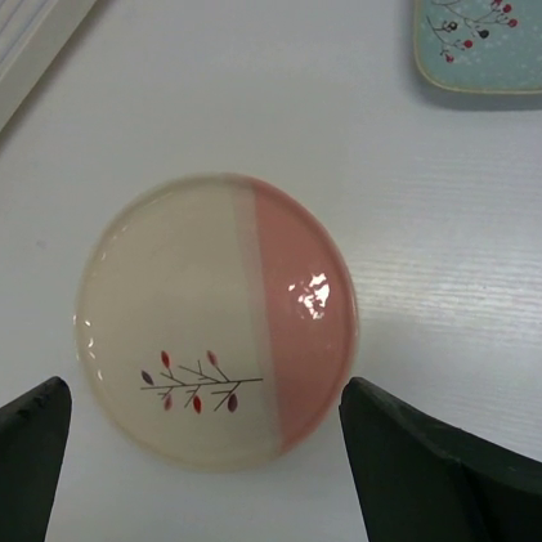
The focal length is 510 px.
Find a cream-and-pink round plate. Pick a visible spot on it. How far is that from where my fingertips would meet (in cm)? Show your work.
Where the fingertips would meet: at (204, 392), depth ≈ 14.9 cm
Cream-and-pink round plate: at (218, 309), depth ≈ 35.7 cm
Ahead = object depth − fingertip depth = 35.7 − 14.9 = 20.8 cm
Right of the fingertips ≈ 0.7 cm
Down from the fingertips ≈ -2.5 cm
Straight-line distance = √(ahead² + right² + down²) = √(20.8² + 0.7² + (-2.5)²) = 21.0 cm
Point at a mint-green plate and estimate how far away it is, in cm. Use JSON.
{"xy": [475, 45], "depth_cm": 30.8}
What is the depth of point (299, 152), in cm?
35.3
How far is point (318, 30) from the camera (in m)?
0.349
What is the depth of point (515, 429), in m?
0.310
